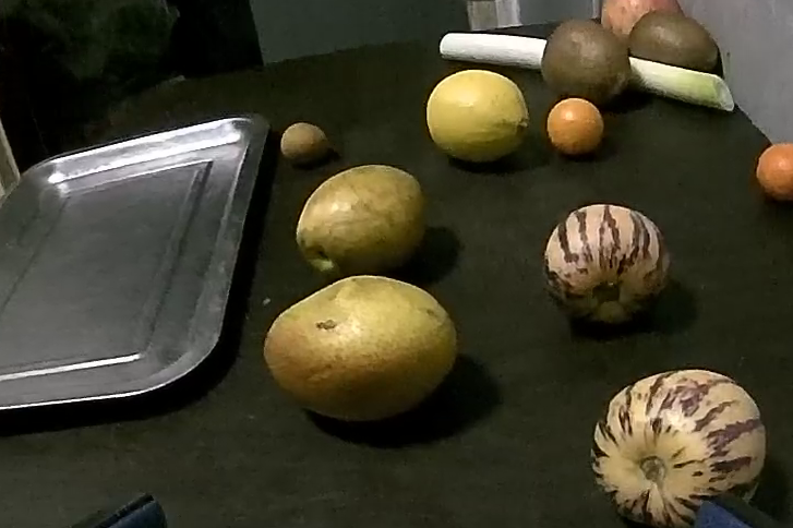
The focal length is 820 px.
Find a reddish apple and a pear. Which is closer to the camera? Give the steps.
Reddish apple: at (640, 3), depth ≈ 57.2 cm
Pear: at (362, 219), depth ≈ 36.4 cm
Depths: 36.4 < 57.2
Closer to the camera: pear
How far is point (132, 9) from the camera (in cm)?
170.3
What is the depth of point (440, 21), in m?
1.33
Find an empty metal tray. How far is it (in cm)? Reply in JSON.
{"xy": [73, 274], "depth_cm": 45.5}
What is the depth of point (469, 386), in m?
0.33
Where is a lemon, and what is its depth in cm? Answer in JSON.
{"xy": [477, 116], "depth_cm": 44.9}
